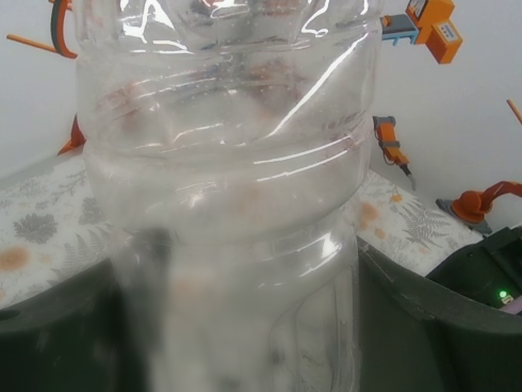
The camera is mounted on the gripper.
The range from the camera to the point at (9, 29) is 558 mm.
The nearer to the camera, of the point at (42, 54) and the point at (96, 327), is the point at (96, 327).
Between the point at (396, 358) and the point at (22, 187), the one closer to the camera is the point at (396, 358).
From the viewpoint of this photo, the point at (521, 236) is 311 mm away.
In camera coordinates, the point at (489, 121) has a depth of 773 mm.
